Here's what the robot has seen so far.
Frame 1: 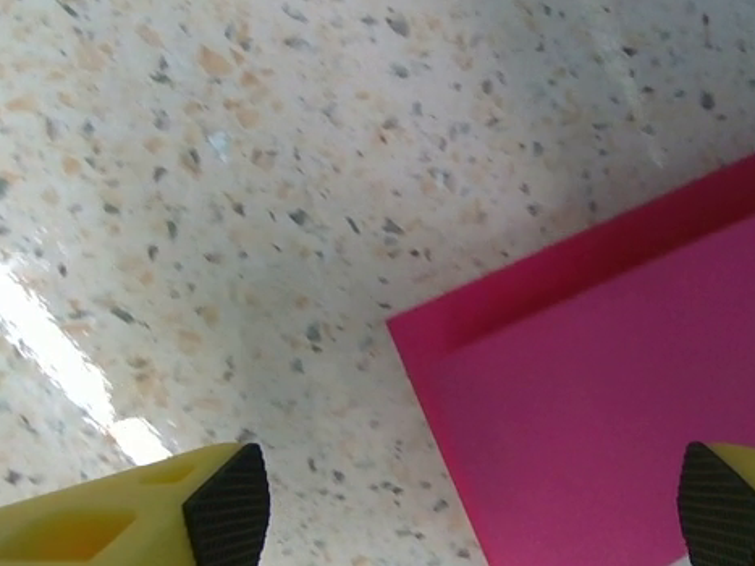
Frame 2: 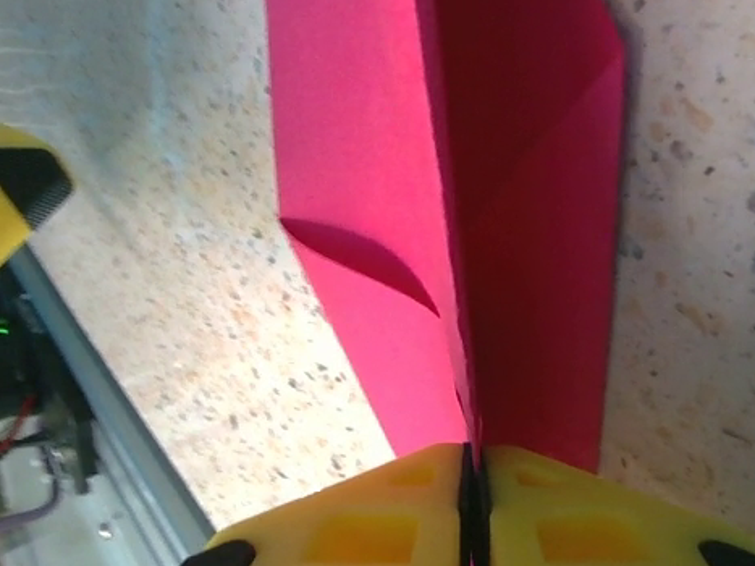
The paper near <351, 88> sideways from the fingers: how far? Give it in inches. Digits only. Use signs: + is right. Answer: -0.9
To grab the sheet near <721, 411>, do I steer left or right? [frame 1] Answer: right
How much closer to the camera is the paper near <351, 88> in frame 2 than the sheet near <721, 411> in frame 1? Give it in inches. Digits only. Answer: 1.4
